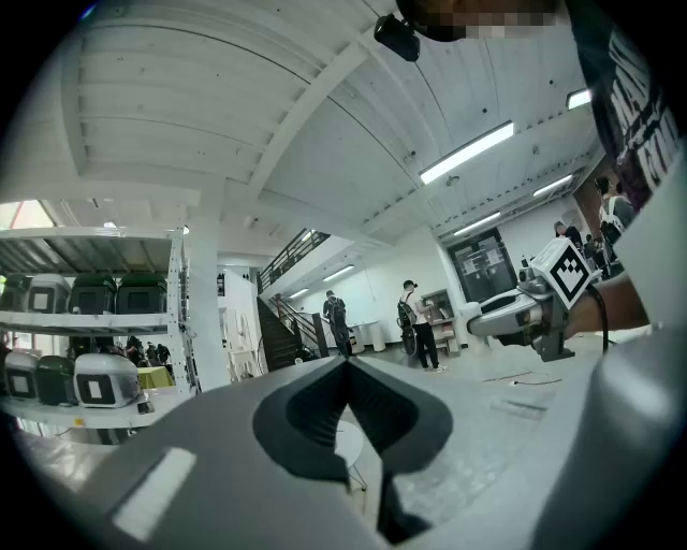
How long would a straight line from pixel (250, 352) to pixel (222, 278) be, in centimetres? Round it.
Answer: My estimate is 455 centimetres.
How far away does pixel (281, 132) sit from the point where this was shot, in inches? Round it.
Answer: The camera is 40 inches from pixel (281, 132).
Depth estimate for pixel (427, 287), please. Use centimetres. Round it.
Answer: Roughly 330 centimetres from the viewpoint.
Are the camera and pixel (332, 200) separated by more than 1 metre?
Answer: yep
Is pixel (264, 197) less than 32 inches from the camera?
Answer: nope
